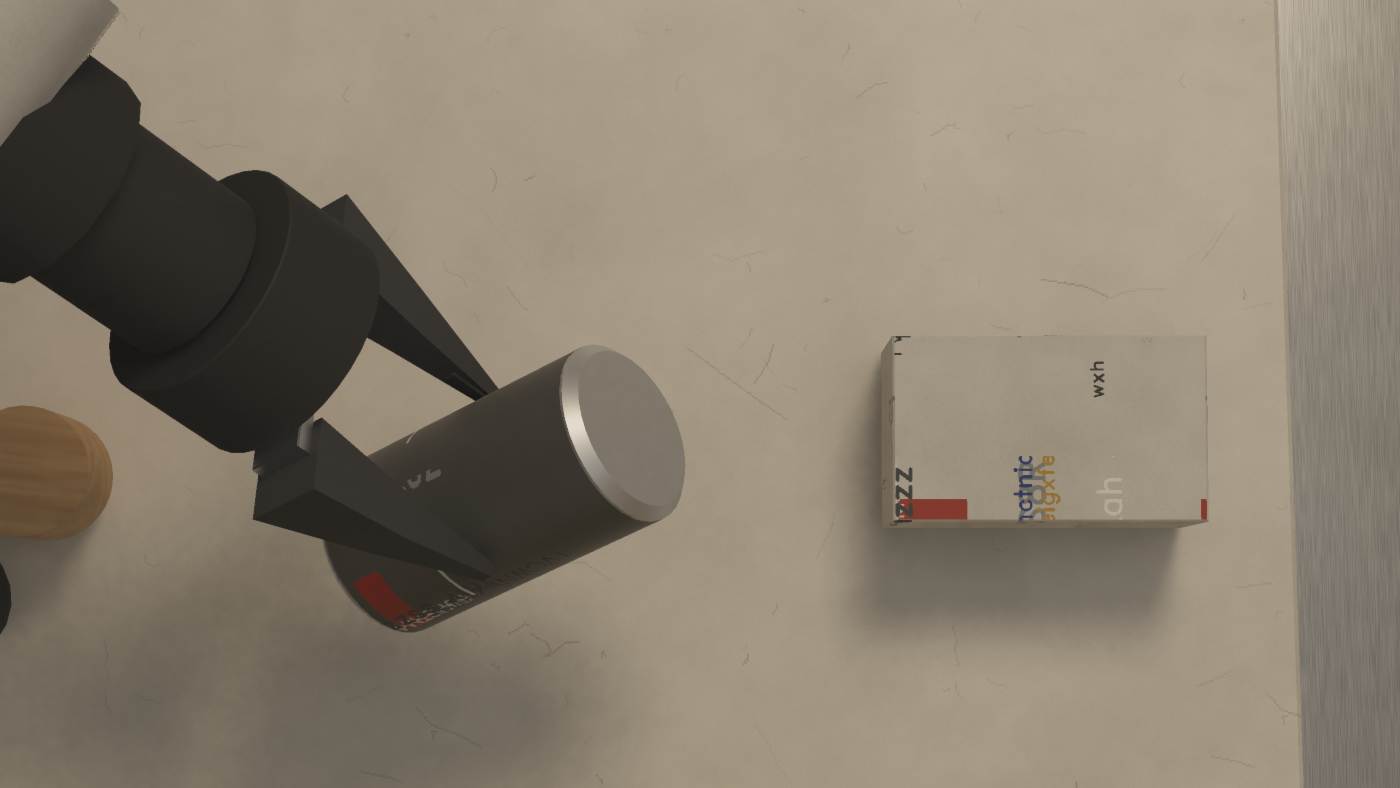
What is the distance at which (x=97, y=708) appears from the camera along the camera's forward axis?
121.9cm

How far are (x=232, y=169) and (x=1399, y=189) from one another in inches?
39.74

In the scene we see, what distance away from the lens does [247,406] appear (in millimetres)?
978

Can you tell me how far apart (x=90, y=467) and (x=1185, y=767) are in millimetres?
449

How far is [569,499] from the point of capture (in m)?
1.036

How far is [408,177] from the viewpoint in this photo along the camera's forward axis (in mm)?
1236

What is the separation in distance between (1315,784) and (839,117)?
892mm

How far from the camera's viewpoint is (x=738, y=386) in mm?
1230

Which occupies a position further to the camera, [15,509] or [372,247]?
[15,509]

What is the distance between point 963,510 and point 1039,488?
3.0 cm

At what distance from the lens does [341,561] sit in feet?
3.549

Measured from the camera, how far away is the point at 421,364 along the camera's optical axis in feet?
3.553

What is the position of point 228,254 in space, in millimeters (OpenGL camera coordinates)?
(-150, 44, -966)

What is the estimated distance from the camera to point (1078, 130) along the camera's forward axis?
48.73 inches

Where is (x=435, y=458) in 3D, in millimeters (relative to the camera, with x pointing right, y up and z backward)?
(-92, -23, -1062)

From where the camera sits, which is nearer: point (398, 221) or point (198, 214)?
point (198, 214)

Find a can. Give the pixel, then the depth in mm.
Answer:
(525,484), 1039 mm

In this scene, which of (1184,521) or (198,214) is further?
(1184,521)
